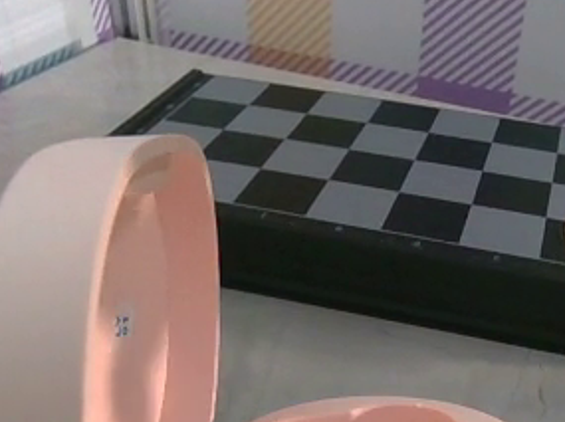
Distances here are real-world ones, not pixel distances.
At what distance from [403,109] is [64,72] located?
312 mm

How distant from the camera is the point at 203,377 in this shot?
100 mm

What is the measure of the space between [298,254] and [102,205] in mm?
341

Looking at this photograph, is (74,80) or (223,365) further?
(74,80)

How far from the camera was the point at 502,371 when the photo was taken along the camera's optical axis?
353 mm

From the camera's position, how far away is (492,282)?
360mm

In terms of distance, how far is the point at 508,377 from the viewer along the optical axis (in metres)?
0.350

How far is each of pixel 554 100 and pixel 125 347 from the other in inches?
25.44

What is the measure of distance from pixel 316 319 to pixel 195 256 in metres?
0.299

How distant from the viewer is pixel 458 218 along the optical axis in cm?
39.5

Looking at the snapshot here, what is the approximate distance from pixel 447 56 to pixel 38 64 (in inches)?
14.26

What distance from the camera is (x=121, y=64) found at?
0.706 metres

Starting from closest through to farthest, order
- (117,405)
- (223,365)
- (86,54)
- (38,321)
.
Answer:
(38,321) < (117,405) < (223,365) < (86,54)

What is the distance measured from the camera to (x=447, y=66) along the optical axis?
0.706 meters

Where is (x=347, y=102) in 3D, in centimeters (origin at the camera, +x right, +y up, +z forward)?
(4.5, 7.1, 52.5)

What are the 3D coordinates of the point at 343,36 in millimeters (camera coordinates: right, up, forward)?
(59, 161, 742)

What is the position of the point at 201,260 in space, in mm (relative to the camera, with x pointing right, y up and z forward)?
(-10, -6, 100)

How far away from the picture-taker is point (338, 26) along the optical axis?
740 mm

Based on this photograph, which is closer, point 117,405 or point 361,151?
point 117,405

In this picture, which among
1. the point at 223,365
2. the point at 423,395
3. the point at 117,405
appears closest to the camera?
the point at 117,405

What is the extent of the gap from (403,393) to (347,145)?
0.174 meters

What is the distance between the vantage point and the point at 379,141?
474 mm

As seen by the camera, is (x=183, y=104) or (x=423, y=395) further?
(x=183, y=104)
